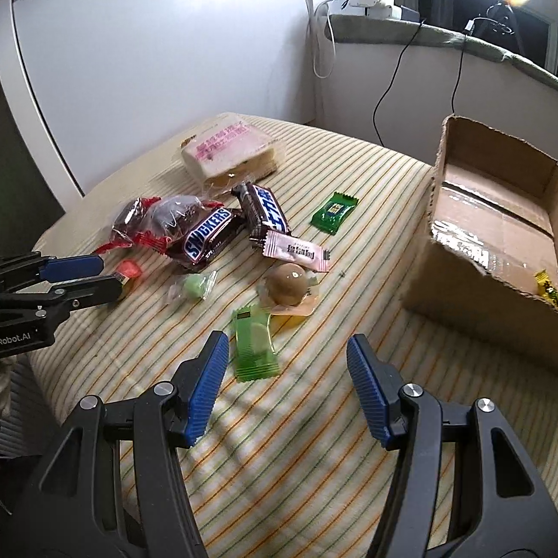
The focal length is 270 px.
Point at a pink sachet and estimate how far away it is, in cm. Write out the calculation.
Position in the image: (287, 249)
Edge pixels: (265, 242), (329, 261)
Apparent size = √((329 - 265)² + (261 - 242)²) = 67 px
Real size ≈ 4.9 cm
Depth = focal length · real size / apparent size = 270 · 4.9 / 67 = 19.7 cm
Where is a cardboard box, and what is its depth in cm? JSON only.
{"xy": [506, 216], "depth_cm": 19.9}
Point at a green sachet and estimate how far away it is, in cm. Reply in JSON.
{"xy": [327, 219], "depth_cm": 21.2}
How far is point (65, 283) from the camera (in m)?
0.125
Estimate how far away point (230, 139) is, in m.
0.256
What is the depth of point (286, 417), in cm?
12.7
